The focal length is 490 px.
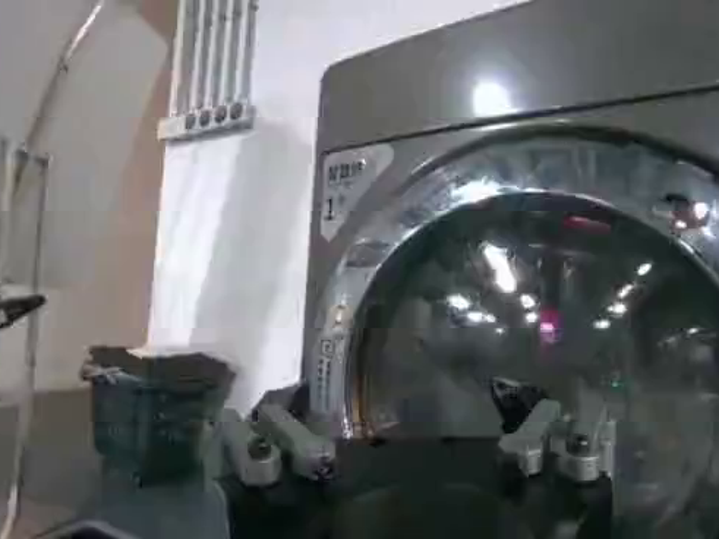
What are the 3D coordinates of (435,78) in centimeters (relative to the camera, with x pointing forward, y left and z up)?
(65.4, -10.3, 25.7)

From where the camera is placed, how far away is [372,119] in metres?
0.704

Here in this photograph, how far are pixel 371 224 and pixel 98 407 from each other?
103.4cm

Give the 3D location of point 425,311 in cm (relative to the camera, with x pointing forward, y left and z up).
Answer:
(63.0, -8.6, -5.5)

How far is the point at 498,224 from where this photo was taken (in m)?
0.576

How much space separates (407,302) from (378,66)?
0.348 m

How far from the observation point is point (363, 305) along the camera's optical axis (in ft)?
2.088

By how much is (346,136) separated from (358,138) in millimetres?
23

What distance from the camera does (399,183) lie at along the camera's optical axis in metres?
0.668

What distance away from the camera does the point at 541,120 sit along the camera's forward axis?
1.835 feet

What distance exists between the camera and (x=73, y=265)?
4.190ft

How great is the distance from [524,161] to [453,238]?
0.124 m

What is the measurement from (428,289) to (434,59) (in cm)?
31.2

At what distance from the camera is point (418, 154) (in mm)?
659

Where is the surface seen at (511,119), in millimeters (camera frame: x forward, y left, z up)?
(585, -186, 182)

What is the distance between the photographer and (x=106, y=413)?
50.11 inches

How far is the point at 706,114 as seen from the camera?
46.1cm
